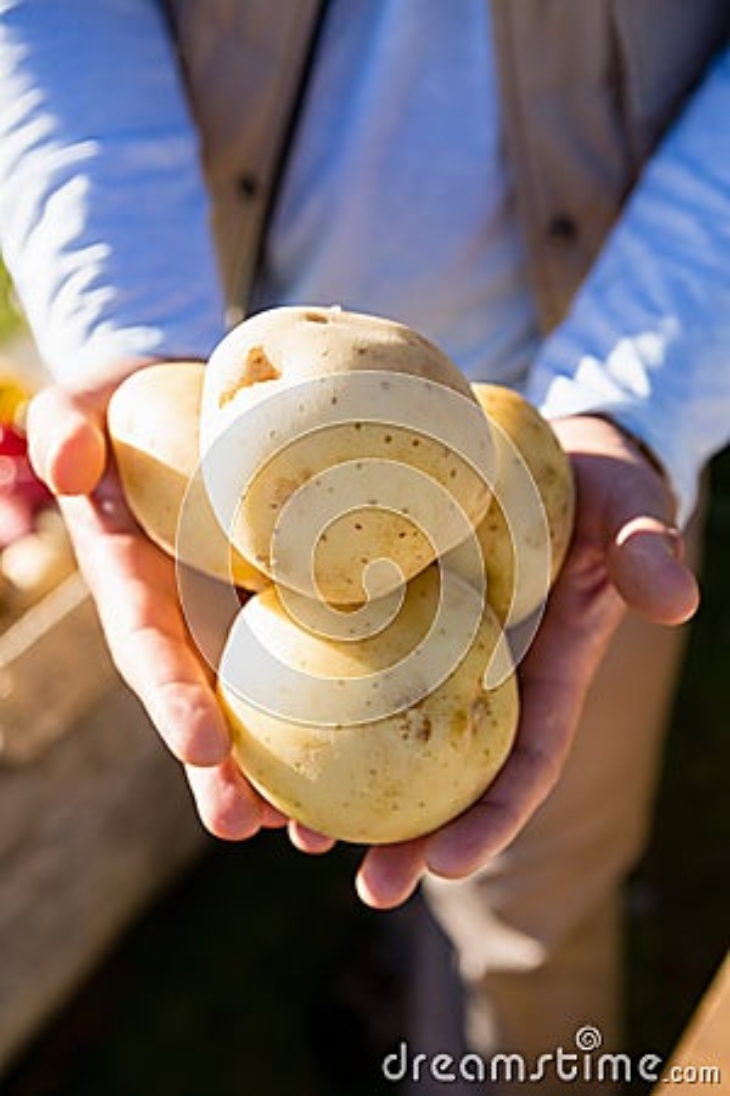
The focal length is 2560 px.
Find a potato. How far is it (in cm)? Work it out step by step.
Position in the image: (371, 707)
Opposite edges: (227, 714), (517, 702)
Apparent span = sqrt((517 - 227)^2 + (714 - 702)^2) = 290 px
Physical span: about 8.0 cm
Distance = focal length * physical span / apparent span = 2560 * 8.0 / 290 = 70.6 cm
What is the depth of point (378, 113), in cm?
85.9
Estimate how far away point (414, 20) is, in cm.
83.8
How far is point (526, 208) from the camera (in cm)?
86.4
